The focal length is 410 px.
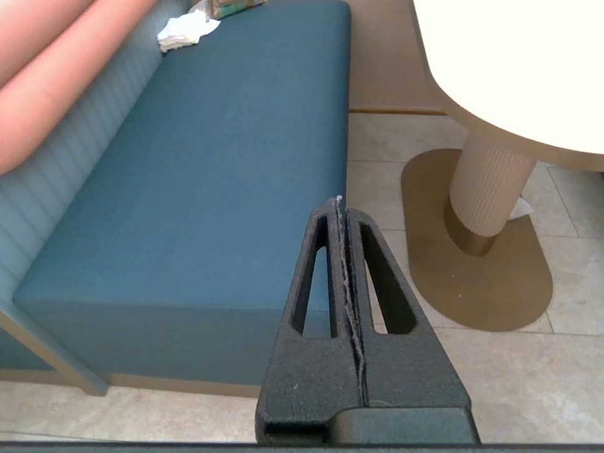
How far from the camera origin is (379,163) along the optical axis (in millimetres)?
1491

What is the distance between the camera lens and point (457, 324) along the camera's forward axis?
106.9 cm

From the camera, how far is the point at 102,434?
3.037 feet

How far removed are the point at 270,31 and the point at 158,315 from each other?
91.3cm

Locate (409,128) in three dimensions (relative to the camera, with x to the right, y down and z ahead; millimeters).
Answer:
(424, -386, 1620)

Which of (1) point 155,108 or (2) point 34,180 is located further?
(1) point 155,108

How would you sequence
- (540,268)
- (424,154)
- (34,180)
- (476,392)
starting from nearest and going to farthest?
(34,180), (476,392), (540,268), (424,154)

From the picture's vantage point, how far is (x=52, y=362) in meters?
0.761

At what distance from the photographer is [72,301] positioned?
61.3 cm

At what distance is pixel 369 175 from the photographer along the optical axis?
145.3 centimetres

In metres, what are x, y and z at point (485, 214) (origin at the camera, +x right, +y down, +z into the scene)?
(0.491, -0.031, 1.098)

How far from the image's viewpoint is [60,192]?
735mm

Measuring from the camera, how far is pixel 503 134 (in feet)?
1.286

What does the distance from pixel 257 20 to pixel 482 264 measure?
99.7 cm

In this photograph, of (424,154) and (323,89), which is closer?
(323,89)

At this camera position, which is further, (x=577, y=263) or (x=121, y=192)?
(x=577, y=263)

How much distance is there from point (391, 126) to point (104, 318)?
1.310m

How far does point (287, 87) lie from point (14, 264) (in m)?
0.672

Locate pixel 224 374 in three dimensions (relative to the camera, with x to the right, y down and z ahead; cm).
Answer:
(-15.9, 30.1, 82.9)

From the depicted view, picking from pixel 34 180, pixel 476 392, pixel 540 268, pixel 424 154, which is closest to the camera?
pixel 34 180

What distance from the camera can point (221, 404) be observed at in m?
0.955

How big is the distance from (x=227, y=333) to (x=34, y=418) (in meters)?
0.655

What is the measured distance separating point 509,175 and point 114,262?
875mm
